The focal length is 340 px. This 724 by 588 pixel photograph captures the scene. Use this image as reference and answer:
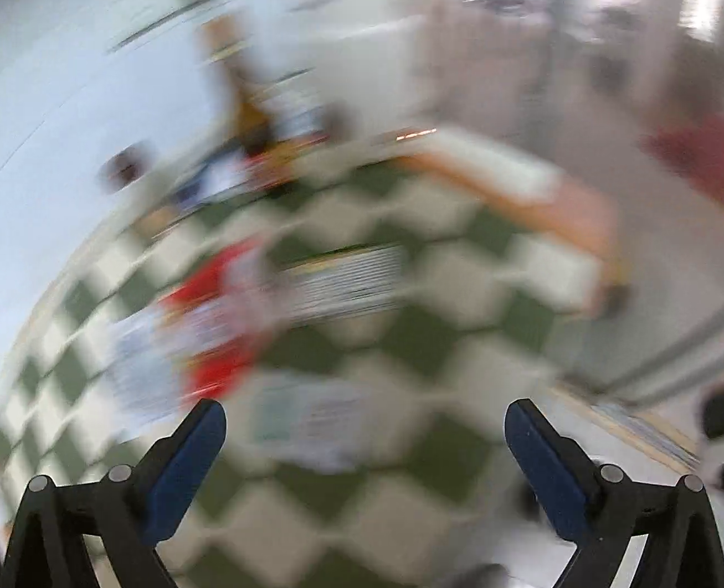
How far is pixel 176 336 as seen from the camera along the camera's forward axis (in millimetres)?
340

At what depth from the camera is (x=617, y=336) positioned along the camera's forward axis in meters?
0.67

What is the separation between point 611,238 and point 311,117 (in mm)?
553

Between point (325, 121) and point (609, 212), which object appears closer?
point (325, 121)

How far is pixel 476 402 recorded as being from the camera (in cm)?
27.6

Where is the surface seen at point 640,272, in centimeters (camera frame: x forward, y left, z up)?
(50.1, -54.8, 4.6)

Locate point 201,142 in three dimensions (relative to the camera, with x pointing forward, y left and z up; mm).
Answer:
(480, 266, 255)

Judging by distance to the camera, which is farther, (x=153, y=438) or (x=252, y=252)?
(x=252, y=252)

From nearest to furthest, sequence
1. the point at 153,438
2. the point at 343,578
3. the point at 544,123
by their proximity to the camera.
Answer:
the point at 343,578 → the point at 153,438 → the point at 544,123

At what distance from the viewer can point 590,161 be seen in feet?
1.44

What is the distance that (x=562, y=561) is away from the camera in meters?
0.68

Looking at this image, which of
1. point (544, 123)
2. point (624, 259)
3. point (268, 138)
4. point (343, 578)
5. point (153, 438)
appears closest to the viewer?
point (343, 578)

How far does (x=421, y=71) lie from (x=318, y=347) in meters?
0.32

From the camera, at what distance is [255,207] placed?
0.43 meters

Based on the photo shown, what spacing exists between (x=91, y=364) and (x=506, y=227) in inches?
21.71

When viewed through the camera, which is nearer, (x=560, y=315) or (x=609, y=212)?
(x=560, y=315)

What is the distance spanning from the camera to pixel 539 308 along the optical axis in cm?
31.2

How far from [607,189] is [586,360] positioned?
1.925 ft

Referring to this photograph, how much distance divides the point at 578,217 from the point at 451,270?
0.20 meters

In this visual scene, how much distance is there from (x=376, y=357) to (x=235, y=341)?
0.15m

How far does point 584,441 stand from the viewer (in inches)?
34.70

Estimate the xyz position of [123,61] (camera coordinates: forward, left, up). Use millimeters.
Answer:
(285, 316, 313)

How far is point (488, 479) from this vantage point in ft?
0.79
